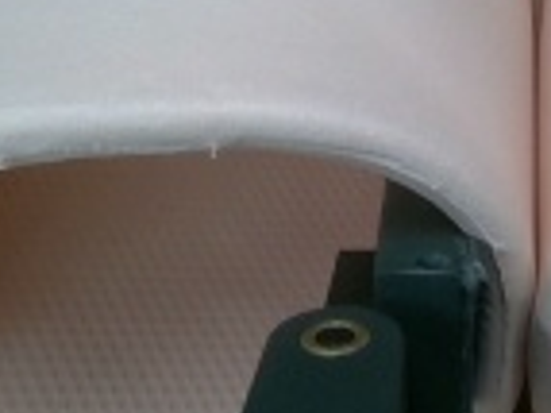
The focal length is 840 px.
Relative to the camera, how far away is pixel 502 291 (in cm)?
8.2

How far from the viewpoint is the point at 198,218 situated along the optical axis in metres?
0.162

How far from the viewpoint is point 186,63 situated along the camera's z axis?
0.266 feet

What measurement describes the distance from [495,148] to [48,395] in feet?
0.308

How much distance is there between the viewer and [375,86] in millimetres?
79

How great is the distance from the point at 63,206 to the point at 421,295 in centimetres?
10.0

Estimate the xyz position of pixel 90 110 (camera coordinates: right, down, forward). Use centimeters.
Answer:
(-1.6, -0.9, 7.9)

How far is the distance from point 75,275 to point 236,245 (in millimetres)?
28

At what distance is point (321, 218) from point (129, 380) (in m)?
0.041

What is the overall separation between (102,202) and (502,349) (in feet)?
0.316

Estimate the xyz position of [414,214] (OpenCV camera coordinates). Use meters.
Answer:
(0.014, 0.001, 0.081)

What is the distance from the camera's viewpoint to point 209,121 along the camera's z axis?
0.077 m

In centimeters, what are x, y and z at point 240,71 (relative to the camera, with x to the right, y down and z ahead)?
(-0.3, -1.3, 8.0)

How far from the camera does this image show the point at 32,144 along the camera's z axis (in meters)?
0.081

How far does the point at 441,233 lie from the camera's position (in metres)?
0.078

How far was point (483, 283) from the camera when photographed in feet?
0.261

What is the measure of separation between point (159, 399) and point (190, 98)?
3.13 inches

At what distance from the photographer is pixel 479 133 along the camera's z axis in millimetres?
80
